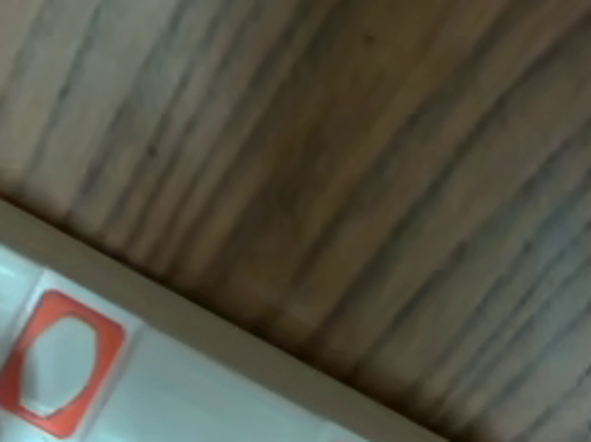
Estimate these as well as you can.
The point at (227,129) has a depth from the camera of 137 mm.
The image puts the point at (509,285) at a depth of 147 mm.
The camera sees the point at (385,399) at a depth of 153 mm.
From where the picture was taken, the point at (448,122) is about 138 mm away.
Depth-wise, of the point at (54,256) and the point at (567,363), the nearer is the point at (54,256).
